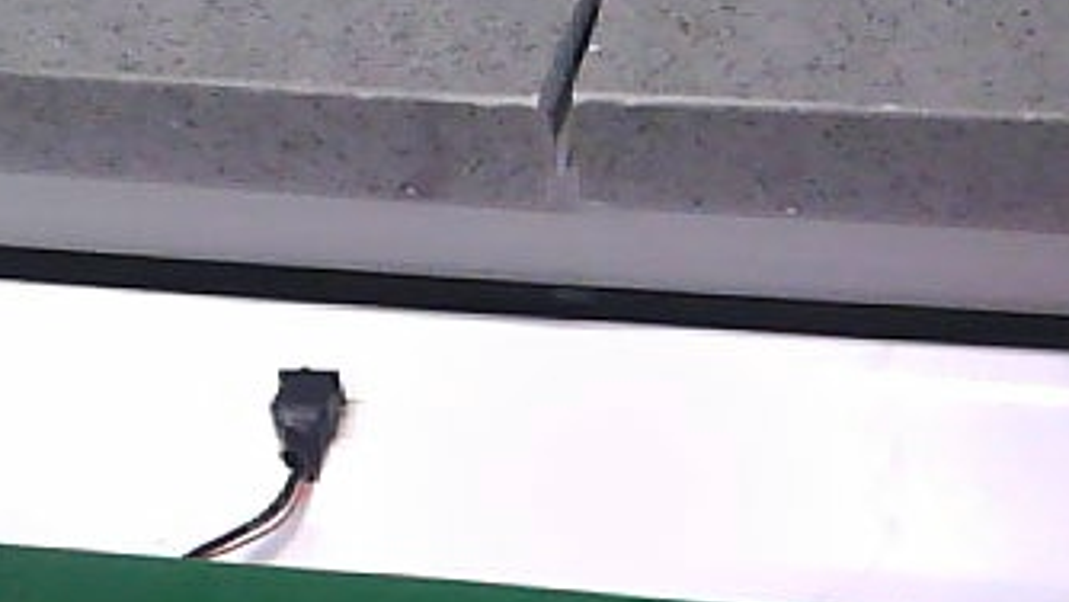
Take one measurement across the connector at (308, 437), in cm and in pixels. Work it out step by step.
True size ≈ 3.8 cm
Edge pixels: (308, 369), (308, 481)
Size in the image = 481 - 369 = 112 px
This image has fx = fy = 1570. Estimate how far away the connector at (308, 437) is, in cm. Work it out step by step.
Depth = focal length × true size / size in the image = 1570 × 3.8 / 112 = 53.3 cm
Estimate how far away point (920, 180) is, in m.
0.47
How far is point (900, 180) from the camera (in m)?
0.47
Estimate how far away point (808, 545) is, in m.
0.47
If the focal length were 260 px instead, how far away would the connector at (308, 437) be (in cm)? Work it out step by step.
Depth = focal length × true size / size in the image = 260 × 3.8 / 112 = 8.8 cm
